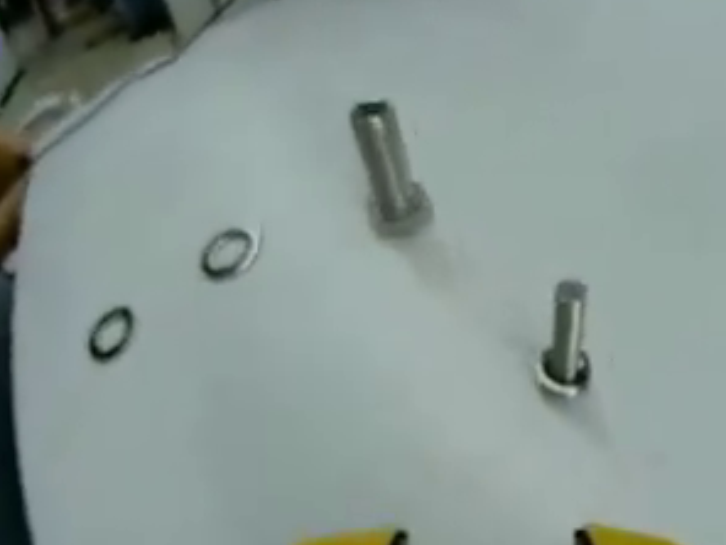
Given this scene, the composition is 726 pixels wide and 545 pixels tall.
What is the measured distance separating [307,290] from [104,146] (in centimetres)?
30.4

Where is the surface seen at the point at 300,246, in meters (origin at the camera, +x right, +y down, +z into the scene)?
(-0.032, -0.013, 0.265)

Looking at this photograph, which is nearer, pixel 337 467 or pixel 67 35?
pixel 337 467

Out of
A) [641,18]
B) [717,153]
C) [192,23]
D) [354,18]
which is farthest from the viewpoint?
[192,23]

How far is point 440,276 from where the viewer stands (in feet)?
0.753

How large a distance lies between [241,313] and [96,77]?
3.481 m

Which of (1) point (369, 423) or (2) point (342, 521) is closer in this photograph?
(2) point (342, 521)

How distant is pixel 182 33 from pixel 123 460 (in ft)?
7.439

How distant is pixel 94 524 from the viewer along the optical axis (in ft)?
0.639

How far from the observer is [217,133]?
367 millimetres

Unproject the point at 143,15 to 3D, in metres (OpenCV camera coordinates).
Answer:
(-1.712, -1.875, 3.303)

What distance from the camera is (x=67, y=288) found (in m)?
0.305

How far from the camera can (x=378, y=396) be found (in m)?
0.200

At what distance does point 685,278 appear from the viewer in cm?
19.3

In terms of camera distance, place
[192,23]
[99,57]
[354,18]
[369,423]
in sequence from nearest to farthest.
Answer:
1. [369,423]
2. [354,18]
3. [192,23]
4. [99,57]

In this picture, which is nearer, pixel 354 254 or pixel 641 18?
pixel 354 254

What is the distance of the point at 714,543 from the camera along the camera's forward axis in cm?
12.6

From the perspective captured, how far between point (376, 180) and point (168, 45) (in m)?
3.213

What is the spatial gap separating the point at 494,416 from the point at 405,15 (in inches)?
14.80

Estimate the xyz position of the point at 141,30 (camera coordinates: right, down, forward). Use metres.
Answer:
(-1.739, -1.785, 3.369)

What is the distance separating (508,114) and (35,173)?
44.7 centimetres

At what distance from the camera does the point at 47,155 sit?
0.462 meters

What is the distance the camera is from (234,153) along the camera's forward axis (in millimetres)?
343
